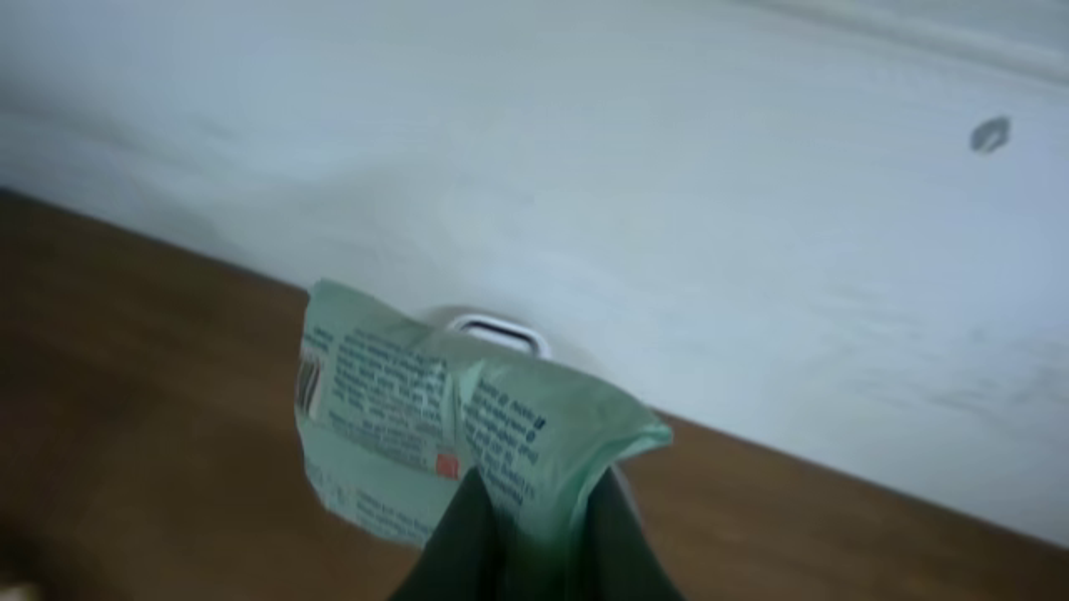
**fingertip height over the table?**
356 mm

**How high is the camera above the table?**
447 mm

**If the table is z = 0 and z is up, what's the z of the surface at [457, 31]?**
310 mm

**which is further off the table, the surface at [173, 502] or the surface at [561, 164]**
The surface at [561, 164]

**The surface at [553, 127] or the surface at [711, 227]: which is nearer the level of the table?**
The surface at [711, 227]

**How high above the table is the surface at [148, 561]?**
0 mm

